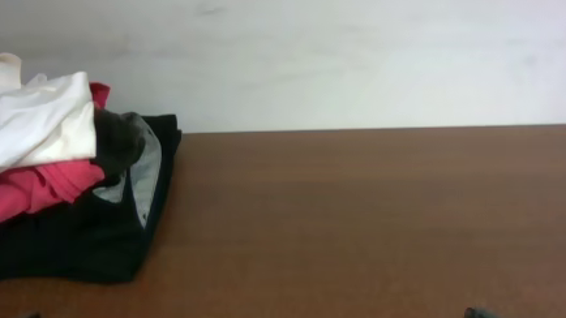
- What's the depth to the spot at pixel (x=299, y=209)?
A: 45 cm B: 76 cm C: 128 cm D: 27 cm
- A
- Tell me the distance from the camera to the spot at pixel (x=463, y=42).
A: 105 cm B: 180 cm C: 61 cm D: 35 cm
- C
- In three-dimensional space, how far apart are the spot at pixel (x=102, y=226) and the spot at pixel (x=164, y=102)?
A: 30 cm B: 48 cm
- A
